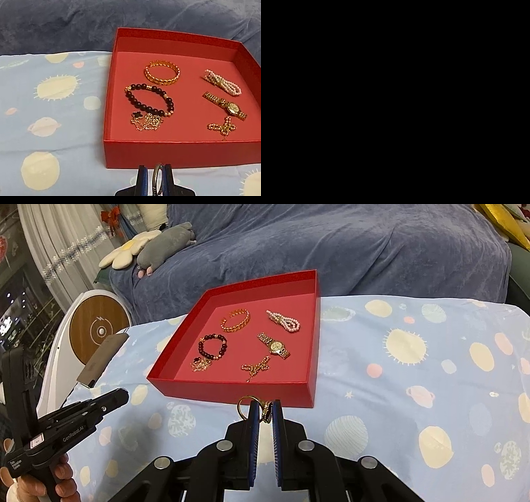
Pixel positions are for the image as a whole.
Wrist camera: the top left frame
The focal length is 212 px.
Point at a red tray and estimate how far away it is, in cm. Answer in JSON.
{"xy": [189, 151], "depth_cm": 20.3}
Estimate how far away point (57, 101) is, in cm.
26.5
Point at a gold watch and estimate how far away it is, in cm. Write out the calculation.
Pixel: (225, 106)
Edge pixels: (207, 92), (245, 118)
Span in pixels = √((245 - 207)² + (118 - 92)²) = 46 px
Physical span ≈ 7.0 cm
Depth = focal length × physical span / span in pixels = 212 × 7.0 / 46 = 32.3 cm
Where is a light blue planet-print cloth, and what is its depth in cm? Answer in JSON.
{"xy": [19, 163], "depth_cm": 19.4}
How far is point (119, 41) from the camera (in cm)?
35.3
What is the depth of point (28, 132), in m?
0.22
